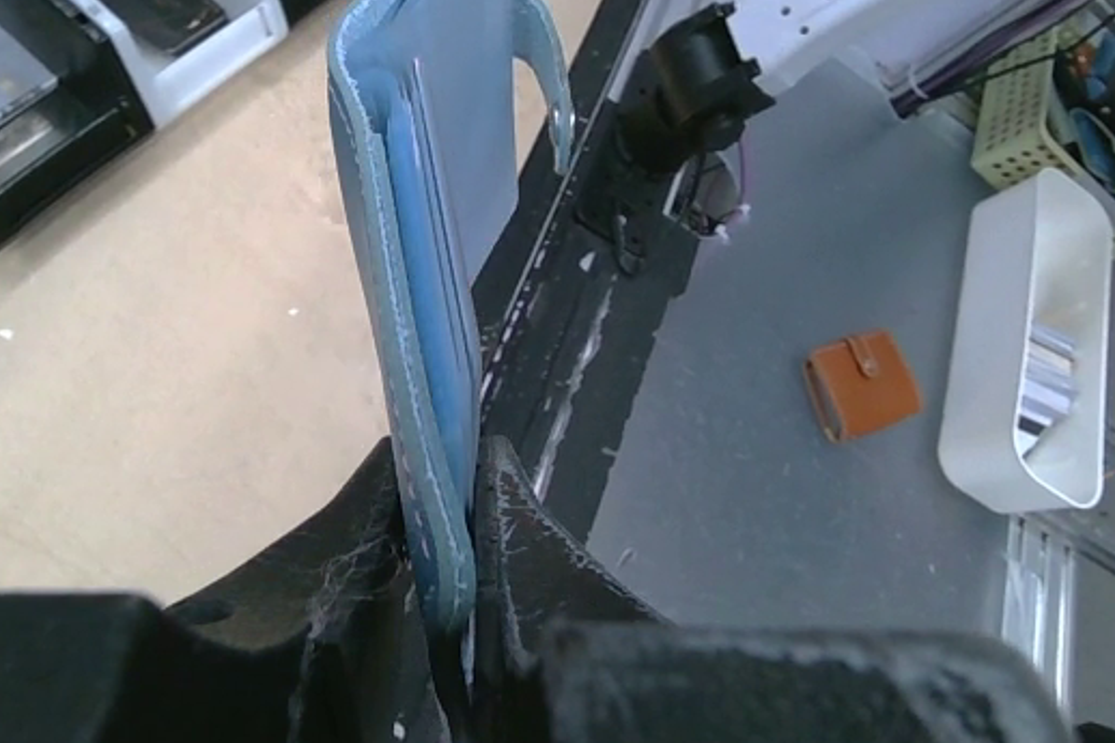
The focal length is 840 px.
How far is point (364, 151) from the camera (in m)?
0.099
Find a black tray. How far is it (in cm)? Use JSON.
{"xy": [11, 199], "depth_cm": 45.7}
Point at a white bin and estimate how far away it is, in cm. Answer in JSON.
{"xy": [1036, 343], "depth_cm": 75.7}
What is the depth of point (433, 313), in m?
0.099
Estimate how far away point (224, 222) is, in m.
0.544
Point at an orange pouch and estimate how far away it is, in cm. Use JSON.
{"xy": [862, 388], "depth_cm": 69.7}
